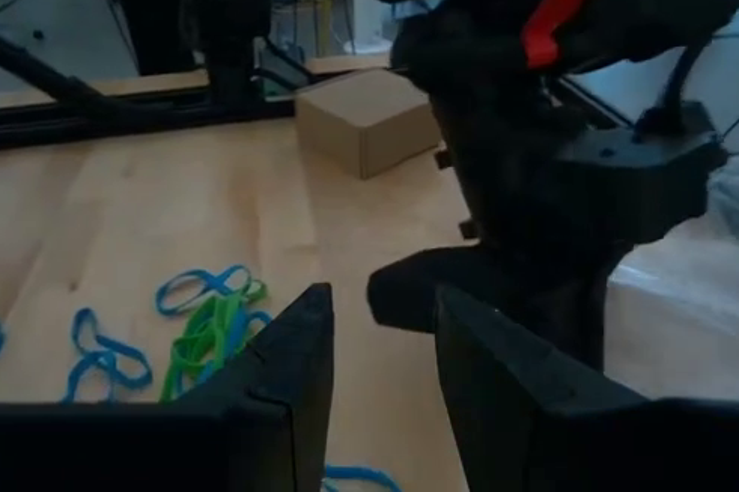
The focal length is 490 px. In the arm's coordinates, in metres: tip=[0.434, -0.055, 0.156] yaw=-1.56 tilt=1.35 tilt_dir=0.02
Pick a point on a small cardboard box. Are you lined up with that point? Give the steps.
Small cardboard box: pixel (364, 116)
Where the gripper would land, going straight down: below the picture
Gap right in the picture ≈ 0.013 m
Gap up in the picture ≈ 0.327 m
Picture right, in the arm's axes = (cos(yaw), sin(yaw)) = (cos(-1.56), sin(-1.56)) = (0.011, -1.000)
Picture up, in the arm's axes = (-sin(yaw), cos(yaw)) = (1.000, 0.011)
Move = gap right × picture right + gap up × picture up = 0.013 × (0.011, -1.000) + 0.327 × (1.000, 0.011) = (0.327, -0.009) m
Goal = tip + move = (0.434, -0.055) + (0.327, -0.009) = (0.761, -0.064) m
Distance to move = √(0.327² + (-0.009)²) = 0.327 m
Lined up (within 0.02 m)? 0.327 ≥ 0.02, so no
